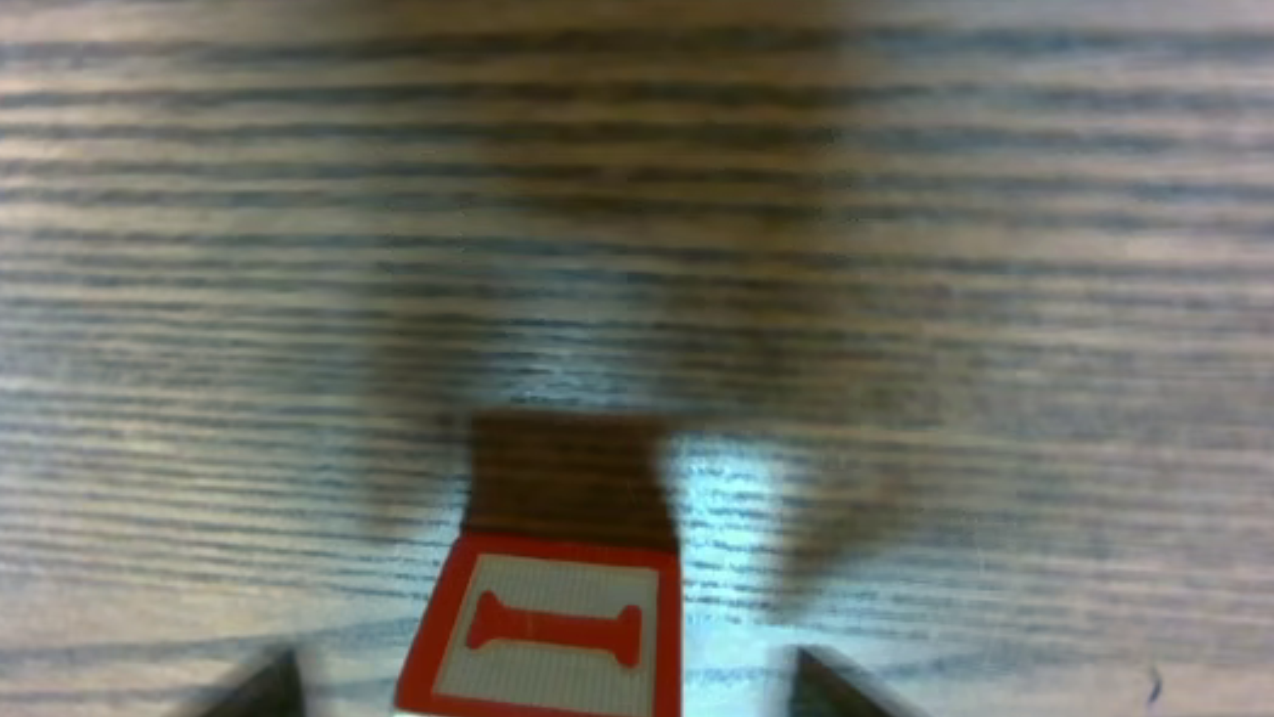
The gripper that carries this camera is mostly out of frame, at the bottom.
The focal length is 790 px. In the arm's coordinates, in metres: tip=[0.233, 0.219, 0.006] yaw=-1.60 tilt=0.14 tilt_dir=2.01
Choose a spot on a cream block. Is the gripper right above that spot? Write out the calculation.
Cream block: pixel (548, 645)
Where the gripper would land: (541, 687)
Error right in the picture ≈ 0.001 m
Error up in the picture ≈ 0.010 m
Picture right, in the arm's axes = (cos(yaw), sin(yaw)) = (cos(-1.60), sin(-1.60)) = (-0.029, -1.000)
Picture up, in the arm's axes = (-sin(yaw), cos(yaw)) = (1.000, -0.029)
Move = error right × picture right + error up × picture up = 0.001 × (-0.029, -1.000) + 0.010 × (1.000, -0.029) = (0.010, -0.001) m
Goal = tip + move = (0.233, 0.219) + (0.010, -0.001) = (0.243, 0.218) m
Distance to move = √(0.010² + (-0.001)²) = 0.010 m
Lined up (within 0.02 m)? 0.010 < 0.02, so yes
